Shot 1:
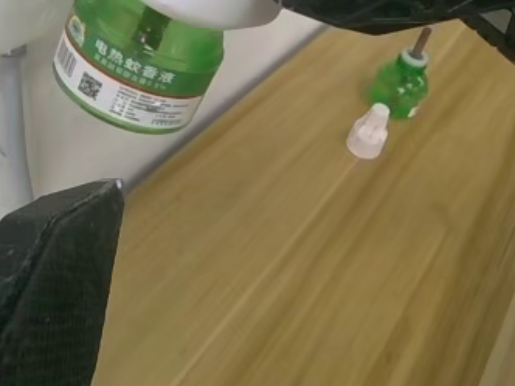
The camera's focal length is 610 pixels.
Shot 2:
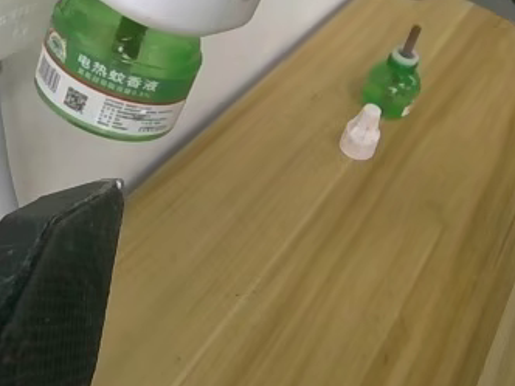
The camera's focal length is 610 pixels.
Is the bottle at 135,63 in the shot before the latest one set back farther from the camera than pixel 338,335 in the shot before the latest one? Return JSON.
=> {"value": false}
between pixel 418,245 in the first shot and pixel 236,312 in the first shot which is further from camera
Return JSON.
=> {"value": "pixel 418,245 in the first shot"}
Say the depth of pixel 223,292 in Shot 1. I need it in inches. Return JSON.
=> {"value_in": 14.1}
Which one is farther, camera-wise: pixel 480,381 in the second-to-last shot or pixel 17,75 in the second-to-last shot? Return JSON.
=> {"value": "pixel 480,381 in the second-to-last shot"}
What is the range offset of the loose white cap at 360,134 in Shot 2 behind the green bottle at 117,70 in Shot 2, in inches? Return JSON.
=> {"value_in": 10.6}
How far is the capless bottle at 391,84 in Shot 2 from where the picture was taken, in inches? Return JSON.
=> {"value_in": 18.6}
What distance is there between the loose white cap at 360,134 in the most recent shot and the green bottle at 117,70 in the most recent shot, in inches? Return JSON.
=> {"value_in": 11.5}
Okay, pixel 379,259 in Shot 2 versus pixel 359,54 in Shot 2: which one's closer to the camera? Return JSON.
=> {"value": "pixel 379,259 in Shot 2"}
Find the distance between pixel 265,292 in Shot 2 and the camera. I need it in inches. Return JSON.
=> {"value_in": 14.3}
